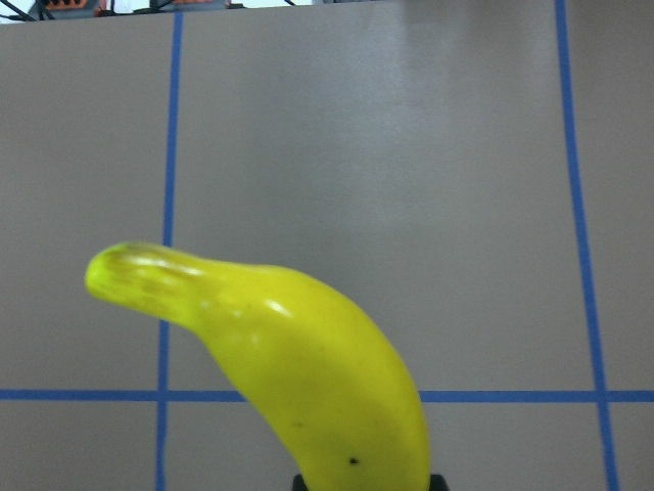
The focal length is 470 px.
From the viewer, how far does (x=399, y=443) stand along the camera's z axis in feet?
0.397

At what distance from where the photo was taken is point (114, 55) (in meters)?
0.533

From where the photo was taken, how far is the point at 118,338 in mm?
474

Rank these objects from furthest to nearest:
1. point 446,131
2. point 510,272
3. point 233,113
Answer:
point 233,113 → point 446,131 → point 510,272

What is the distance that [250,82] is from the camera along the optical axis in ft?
1.656

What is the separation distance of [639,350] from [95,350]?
51.0 cm

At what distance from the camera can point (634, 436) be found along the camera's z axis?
1.303 feet

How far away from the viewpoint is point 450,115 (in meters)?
0.469

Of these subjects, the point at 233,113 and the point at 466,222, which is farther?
the point at 233,113

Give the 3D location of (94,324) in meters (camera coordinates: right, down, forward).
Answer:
(-0.237, 0.082, 0.480)

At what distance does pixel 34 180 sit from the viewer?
519mm

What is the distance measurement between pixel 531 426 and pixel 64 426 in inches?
17.41

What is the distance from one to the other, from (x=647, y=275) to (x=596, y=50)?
8.78 inches

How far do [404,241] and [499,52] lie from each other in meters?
0.216

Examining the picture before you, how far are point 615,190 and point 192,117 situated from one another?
1.400 feet

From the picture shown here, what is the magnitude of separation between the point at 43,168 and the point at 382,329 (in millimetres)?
409

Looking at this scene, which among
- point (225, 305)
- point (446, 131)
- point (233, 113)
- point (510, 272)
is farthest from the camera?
point (233, 113)

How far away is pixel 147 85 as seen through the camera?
0.521 metres

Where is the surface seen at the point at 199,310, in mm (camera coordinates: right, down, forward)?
(-32, 17, 118)

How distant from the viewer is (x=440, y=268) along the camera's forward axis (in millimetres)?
444

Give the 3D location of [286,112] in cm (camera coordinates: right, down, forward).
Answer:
(-4.3, -13.8, 49.3)

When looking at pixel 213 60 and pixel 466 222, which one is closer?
pixel 466 222

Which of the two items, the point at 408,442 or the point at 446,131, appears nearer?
the point at 408,442
